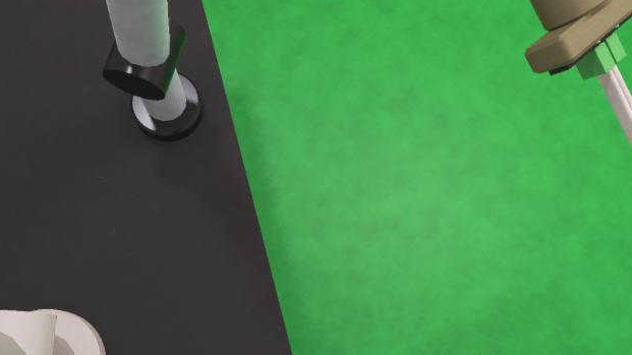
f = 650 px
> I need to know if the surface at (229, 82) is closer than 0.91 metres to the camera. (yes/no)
No
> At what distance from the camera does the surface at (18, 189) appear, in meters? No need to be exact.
Approx. 0.9 metres
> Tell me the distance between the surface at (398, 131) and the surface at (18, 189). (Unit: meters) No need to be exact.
Approx. 1.0 metres
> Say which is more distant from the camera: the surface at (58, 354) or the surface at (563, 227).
The surface at (563, 227)
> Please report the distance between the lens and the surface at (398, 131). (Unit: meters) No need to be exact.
Approx. 1.6 metres
